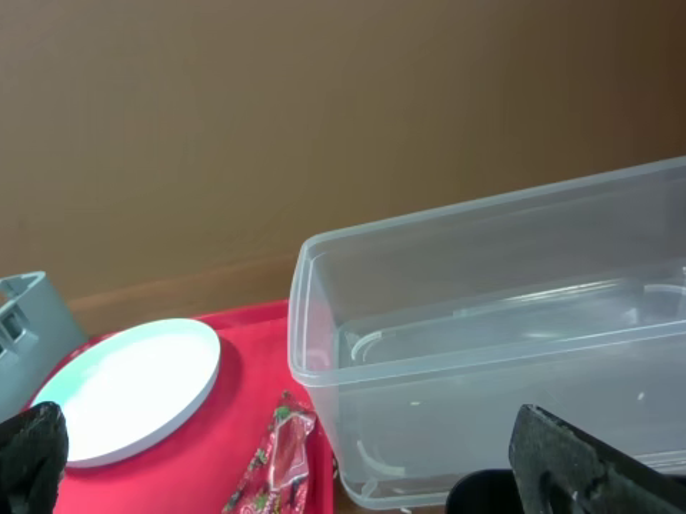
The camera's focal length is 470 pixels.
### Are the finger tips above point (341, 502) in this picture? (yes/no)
yes

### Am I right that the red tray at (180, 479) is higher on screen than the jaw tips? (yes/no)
no

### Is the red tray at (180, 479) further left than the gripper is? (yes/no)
yes

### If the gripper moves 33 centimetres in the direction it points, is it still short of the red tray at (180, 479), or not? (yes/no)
no

